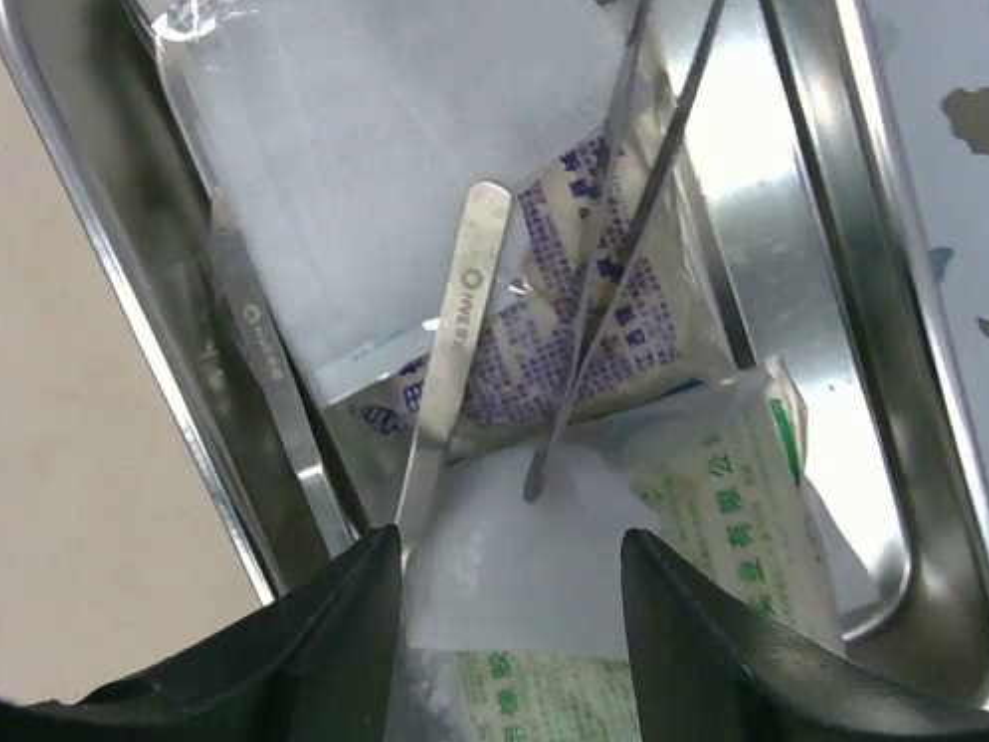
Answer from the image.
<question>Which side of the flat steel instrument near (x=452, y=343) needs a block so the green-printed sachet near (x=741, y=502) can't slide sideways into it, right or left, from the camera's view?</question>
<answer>right</answer>
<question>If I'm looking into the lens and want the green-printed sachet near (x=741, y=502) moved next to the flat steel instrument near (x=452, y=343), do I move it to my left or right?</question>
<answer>right</answer>
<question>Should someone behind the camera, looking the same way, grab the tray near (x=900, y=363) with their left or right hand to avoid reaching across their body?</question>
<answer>right</answer>
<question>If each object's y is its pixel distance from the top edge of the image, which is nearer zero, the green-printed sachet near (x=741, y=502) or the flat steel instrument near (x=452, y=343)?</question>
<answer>the flat steel instrument</answer>
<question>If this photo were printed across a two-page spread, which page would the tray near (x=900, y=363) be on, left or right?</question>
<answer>right</answer>
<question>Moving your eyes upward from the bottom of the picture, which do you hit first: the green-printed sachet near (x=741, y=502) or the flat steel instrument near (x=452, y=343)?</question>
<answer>the green-printed sachet</answer>
